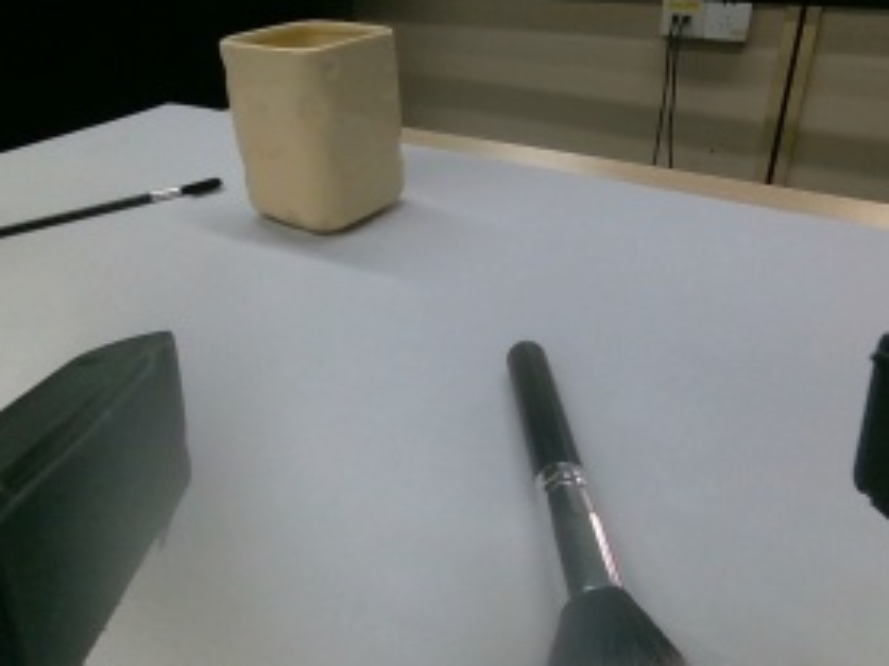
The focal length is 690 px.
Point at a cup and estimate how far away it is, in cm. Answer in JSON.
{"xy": [310, 71], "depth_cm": 36.3}
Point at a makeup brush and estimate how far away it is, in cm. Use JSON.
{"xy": [616, 654], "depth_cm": 15.6}
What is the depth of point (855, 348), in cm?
29.9
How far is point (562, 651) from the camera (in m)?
0.163
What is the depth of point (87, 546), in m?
0.067
